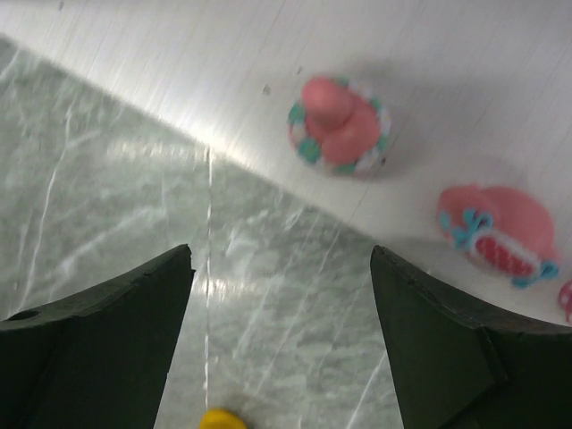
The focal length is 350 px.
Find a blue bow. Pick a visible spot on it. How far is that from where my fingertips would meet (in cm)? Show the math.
Where the fingertips would meet: pixel (280, 256), depth ≈ 14.9 cm
Blue bow: pixel (471, 227), depth ≈ 14.6 cm
Ahead = object depth - fingertip depth = 14.6 - 14.9 = -0.3 cm
Right of the fingertips ≈ 8.0 cm
Down from the fingertips ≈ -1.2 cm
Straight-line distance = √(ahead² + right² + down²) = √((-0.3)² + 8.0² + (-1.2)²) = 8.1 cm
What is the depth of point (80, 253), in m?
0.273
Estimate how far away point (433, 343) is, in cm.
8.2
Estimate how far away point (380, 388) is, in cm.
27.7
